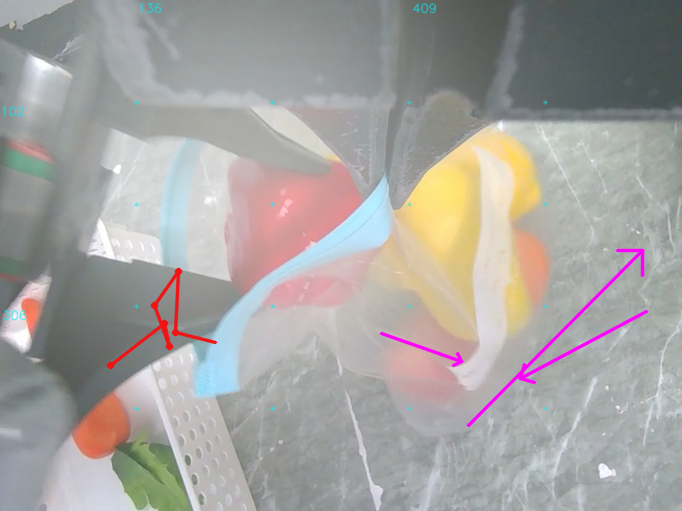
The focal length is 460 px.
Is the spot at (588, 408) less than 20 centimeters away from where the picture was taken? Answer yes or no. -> no
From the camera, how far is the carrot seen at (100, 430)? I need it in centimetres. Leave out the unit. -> 40.5
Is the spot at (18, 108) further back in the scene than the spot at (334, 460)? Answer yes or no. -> no
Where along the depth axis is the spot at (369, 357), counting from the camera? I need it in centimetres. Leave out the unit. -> 38.4
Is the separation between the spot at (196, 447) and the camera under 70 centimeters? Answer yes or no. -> yes
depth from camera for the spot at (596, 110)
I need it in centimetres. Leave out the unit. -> 3.3
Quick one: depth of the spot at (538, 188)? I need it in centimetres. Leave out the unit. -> 35.2
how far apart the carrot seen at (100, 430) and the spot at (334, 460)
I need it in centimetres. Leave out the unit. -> 20.4
